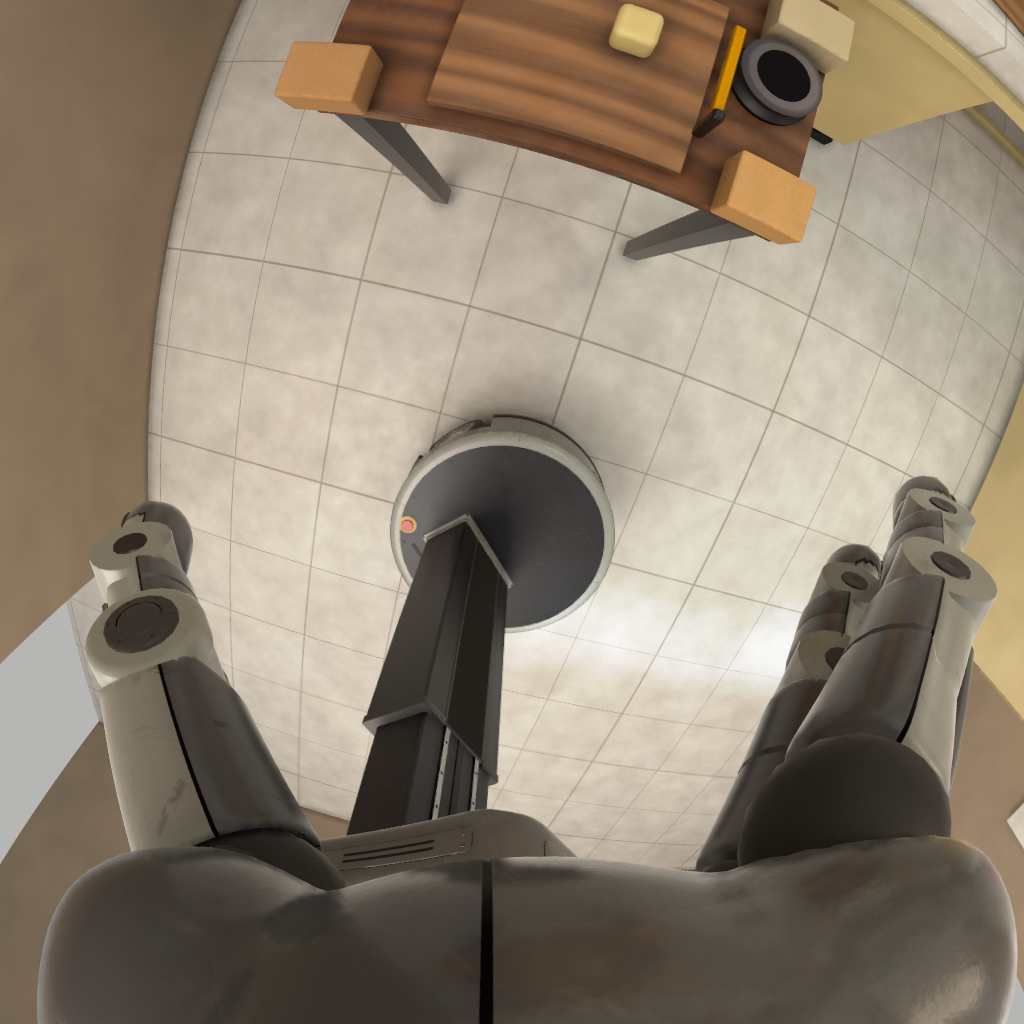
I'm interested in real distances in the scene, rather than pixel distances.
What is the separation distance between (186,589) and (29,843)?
3.054 m

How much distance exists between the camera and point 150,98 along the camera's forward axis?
854 millimetres

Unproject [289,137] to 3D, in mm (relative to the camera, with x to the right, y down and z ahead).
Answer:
(-642, -1080, 1145)

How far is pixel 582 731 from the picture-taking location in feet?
6.581

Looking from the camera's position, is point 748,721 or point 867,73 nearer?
point 867,73

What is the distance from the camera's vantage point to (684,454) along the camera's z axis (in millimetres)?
1521

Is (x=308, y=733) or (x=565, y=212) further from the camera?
(x=308, y=733)

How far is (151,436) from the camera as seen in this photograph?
152.4cm

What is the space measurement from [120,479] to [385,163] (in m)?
1.305

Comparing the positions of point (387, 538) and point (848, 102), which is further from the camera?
point (387, 538)

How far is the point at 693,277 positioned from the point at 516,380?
1.931 feet

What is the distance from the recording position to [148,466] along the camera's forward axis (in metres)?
1.571

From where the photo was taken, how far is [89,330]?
1.055m

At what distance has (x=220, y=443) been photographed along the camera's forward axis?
1.534m

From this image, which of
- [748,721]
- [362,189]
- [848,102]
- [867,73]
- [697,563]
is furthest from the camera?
[748,721]

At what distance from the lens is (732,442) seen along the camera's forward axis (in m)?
1.499

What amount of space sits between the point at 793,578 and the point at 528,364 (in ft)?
3.933

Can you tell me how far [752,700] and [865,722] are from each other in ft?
7.413

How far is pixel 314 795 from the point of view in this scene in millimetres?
2287

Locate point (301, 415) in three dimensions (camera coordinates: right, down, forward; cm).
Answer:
(-64.4, -29.5, 149.5)

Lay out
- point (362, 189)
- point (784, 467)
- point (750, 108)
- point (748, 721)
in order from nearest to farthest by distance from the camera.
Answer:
point (750, 108) → point (362, 189) → point (784, 467) → point (748, 721)

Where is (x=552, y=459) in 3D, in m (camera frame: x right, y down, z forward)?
(0.098, -0.127, 1.265)

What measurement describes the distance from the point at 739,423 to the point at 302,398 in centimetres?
132.7
